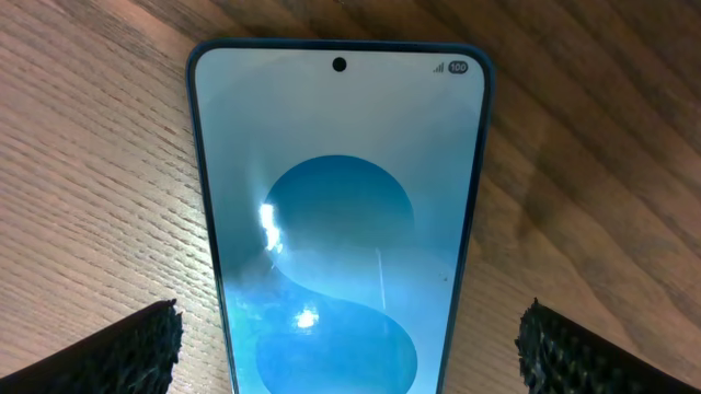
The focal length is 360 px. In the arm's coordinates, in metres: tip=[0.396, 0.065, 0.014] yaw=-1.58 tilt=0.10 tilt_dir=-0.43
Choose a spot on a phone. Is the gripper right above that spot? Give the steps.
Phone: at (341, 219)
Where the gripper would land: (347, 288)
Error right in the image ≈ -0.002 m
Error up in the image ≈ 0.023 m
Image right, in the arm's axes = (cos(yaw), sin(yaw)) = (cos(-1.58), sin(-1.58)) = (-0.009, -1.000)
Image up, in the arm's axes = (-sin(yaw), cos(yaw)) = (1.000, -0.009)
Move = error right × image right + error up × image up = -0.002 × (-0.009, -1.000) + 0.023 × (1.000, -0.009) = (0.023, 0.002) m
New position = tip + move = (0.396, 0.065) + (0.023, 0.002) = (0.419, 0.067) m
Length of the move = √(0.023² + 0.002²) = 0.023 m
Lined up (within 0.02 m)? 0.023 ≥ 0.02, so no
